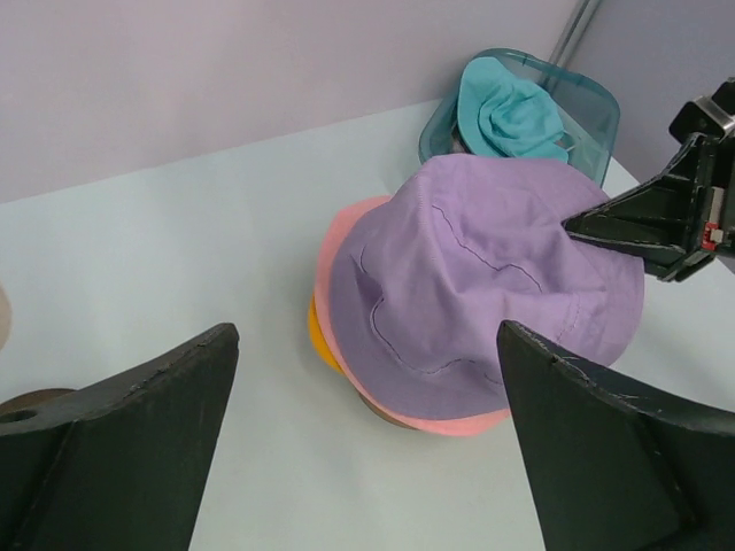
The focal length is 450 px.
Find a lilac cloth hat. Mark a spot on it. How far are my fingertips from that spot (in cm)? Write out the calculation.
Where the fingertips would meet: pixel (365, 332), depth ≈ 14.9 cm
Lilac cloth hat: pixel (467, 251), depth ≈ 31.1 cm
Forward = object depth - fingertip depth = 31.1 - 14.9 = 16.2 cm
Right of the fingertips ≈ 6.9 cm
Down from the fingertips ≈ -3.7 cm
Straight-line distance = sqrt(forward^2 + right^2 + down^2) = sqrt(16.2^2 + 6.9^2 + (-3.7)^2) = 18.0 cm
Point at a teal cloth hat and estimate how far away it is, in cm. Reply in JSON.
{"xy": [509, 117], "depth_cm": 71.2}
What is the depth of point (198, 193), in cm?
60.9
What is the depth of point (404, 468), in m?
0.454
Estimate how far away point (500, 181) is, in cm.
33.7
